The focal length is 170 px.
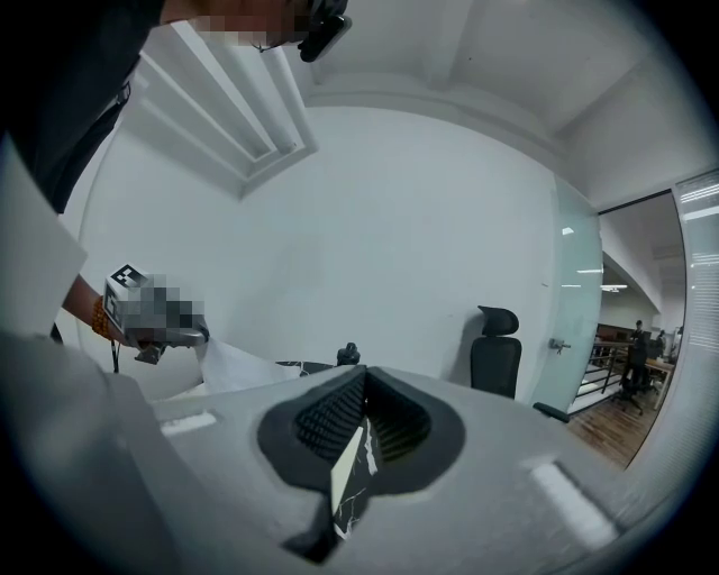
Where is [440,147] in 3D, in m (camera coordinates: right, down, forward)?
(0.562, -0.964, 0.953)

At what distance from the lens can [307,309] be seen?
1020 mm

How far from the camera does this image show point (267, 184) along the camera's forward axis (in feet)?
3.421

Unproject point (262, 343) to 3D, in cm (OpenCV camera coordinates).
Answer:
(-69.1, 41.8, 104.5)

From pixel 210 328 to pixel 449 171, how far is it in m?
2.072

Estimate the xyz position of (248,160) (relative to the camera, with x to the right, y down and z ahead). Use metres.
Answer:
(-0.898, -0.980, 1.025)

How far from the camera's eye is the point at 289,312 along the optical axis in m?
1.029

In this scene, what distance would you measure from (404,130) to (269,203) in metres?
1.115

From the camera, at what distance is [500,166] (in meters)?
0.917

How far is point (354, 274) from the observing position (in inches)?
39.33

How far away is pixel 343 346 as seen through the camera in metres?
1.004

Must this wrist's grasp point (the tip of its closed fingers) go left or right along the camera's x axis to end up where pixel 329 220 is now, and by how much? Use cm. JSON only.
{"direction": "left", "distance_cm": 19.2}

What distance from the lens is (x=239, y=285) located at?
1056mm

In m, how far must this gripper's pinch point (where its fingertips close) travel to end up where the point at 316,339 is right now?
0.998

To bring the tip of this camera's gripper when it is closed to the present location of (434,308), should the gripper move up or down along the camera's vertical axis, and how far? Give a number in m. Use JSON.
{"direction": "down", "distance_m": 0.098}

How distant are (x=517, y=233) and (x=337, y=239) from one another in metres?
1.239

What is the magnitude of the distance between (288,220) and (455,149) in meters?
1.286

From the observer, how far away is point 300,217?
1.024 m

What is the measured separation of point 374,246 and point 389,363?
72.0 cm

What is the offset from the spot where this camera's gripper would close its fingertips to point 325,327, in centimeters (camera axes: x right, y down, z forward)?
(-21.8, 22.0, 90.5)

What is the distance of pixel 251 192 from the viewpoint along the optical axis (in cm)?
105.3

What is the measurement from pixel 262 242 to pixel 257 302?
41.4 centimetres
